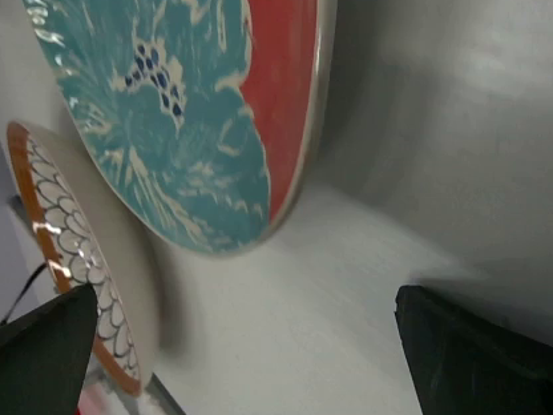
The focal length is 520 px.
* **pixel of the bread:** bread not visible
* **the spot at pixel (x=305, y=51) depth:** 12.1 cm
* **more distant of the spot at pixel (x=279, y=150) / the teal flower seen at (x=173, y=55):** the teal flower seen at (x=173, y=55)
